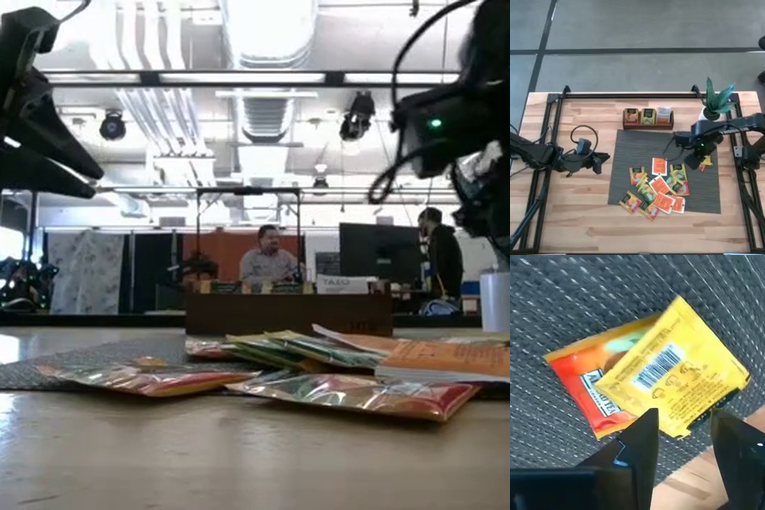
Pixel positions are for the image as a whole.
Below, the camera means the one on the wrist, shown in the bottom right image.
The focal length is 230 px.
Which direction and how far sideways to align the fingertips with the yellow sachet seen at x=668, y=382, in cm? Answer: left: 0.9
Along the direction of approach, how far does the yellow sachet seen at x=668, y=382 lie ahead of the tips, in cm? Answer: 3.1
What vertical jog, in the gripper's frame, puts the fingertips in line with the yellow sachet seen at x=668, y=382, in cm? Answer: up: 0.7
